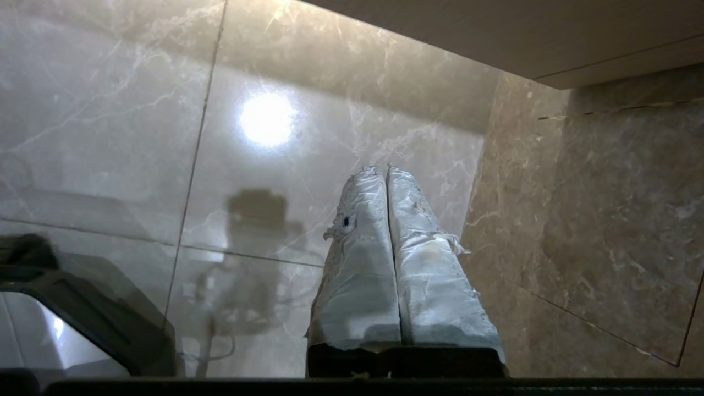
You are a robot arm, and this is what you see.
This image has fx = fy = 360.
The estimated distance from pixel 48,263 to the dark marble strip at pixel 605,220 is 0.806 m.
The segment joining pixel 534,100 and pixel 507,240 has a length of 0.253 m.
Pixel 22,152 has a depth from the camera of 0.528 m.
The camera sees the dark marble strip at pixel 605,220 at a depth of 0.459 m.
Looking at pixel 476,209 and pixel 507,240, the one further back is pixel 476,209.
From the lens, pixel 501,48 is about 0.455 m away.
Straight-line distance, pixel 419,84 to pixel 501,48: 0.246 m.
